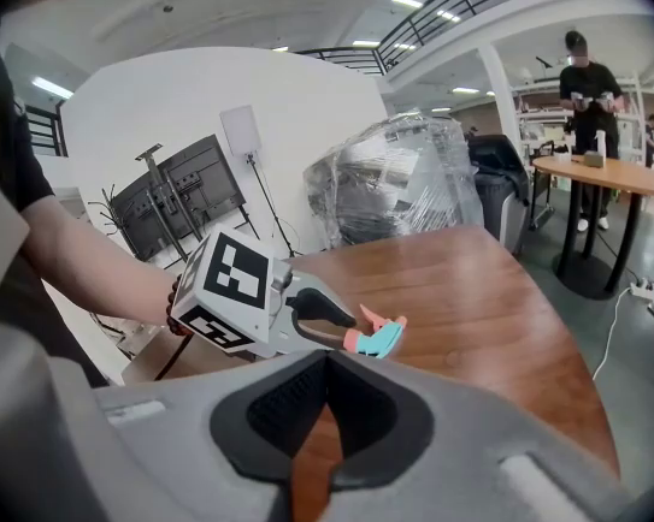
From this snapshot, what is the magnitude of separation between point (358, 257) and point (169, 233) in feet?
5.20

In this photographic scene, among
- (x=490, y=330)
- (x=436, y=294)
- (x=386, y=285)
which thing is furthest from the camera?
(x=386, y=285)

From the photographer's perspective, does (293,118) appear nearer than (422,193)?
No

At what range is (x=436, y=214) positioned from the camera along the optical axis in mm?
595

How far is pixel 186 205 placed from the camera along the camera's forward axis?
4.071ft

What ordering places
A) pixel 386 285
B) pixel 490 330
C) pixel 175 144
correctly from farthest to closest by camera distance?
pixel 175 144
pixel 386 285
pixel 490 330

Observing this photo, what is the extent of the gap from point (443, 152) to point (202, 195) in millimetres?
1666

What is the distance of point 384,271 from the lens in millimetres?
374

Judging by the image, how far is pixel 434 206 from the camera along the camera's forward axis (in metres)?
0.58

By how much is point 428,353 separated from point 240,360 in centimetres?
30.3

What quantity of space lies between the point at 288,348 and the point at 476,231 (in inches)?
18.52

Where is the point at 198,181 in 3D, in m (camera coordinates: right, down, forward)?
(-1.051, -0.648, 1.232)

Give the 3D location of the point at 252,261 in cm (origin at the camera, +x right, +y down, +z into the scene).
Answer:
(-6.3, 0.1, 14.7)

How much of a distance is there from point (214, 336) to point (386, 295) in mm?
267

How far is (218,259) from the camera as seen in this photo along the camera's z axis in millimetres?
122

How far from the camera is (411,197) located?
21.78 inches

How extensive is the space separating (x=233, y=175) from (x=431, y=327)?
1729 mm

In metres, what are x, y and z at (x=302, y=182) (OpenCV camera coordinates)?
(-0.245, -0.797, 1.741)

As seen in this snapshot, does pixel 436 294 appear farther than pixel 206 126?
No

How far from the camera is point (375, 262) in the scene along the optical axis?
1.360 ft

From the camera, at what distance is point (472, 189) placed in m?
0.66

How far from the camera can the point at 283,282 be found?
174mm

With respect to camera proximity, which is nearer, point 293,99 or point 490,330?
point 490,330
